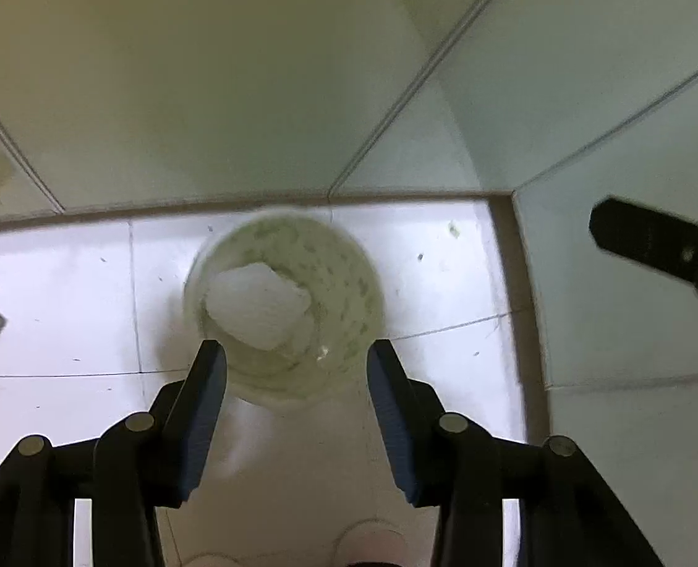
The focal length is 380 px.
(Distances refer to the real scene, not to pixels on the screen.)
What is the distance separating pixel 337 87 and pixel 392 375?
0.834ft

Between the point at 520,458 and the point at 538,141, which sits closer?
the point at 520,458

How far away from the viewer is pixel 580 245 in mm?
488

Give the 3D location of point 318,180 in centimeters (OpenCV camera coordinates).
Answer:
(-3.6, -12.7, 45.7)

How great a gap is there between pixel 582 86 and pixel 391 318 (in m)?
0.394

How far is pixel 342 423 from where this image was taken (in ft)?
1.593

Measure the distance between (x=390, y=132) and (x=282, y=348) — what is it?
0.260 m

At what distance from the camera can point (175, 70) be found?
21.5cm

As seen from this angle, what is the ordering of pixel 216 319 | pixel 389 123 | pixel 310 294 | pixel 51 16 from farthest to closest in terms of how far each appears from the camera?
pixel 310 294, pixel 216 319, pixel 389 123, pixel 51 16

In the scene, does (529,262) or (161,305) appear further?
(529,262)

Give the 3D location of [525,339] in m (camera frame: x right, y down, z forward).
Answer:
(0.325, 0.106, 0.641)

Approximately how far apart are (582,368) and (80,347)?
2.310 feet

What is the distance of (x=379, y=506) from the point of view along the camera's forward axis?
48.1cm

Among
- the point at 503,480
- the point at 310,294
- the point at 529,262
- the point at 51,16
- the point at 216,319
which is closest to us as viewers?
the point at 503,480

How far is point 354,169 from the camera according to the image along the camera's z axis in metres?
0.445

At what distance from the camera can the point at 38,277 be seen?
367mm

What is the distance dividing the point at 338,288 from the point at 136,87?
282 millimetres

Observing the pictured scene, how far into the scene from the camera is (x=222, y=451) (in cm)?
42.1

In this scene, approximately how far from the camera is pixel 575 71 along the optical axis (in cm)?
28.2

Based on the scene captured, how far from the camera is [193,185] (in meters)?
0.398

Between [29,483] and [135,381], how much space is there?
40.4cm

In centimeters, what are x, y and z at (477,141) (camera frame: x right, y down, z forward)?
(15.8, -16.5, 41.6)
